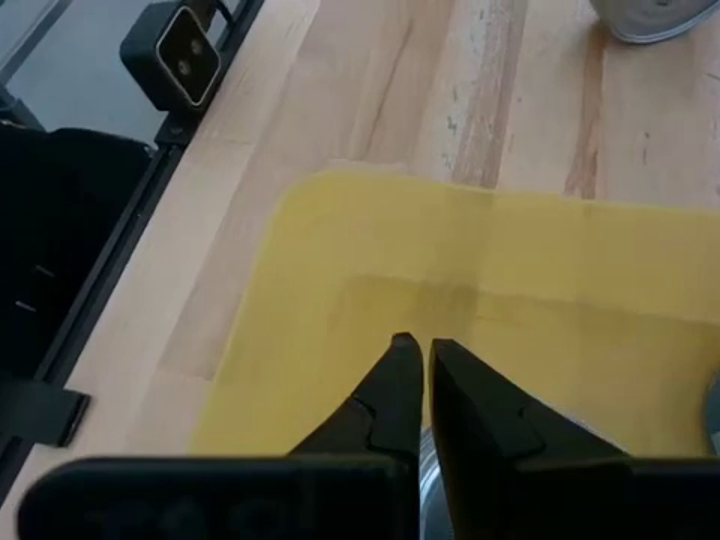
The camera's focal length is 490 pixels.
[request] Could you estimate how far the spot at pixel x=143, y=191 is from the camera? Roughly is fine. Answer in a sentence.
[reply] The spot at pixel x=143, y=191 sits about 11 inches away.
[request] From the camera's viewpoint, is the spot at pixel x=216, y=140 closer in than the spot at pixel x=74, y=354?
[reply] no
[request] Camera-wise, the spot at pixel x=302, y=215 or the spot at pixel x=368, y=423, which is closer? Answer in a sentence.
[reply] The closer one is the spot at pixel x=368, y=423.
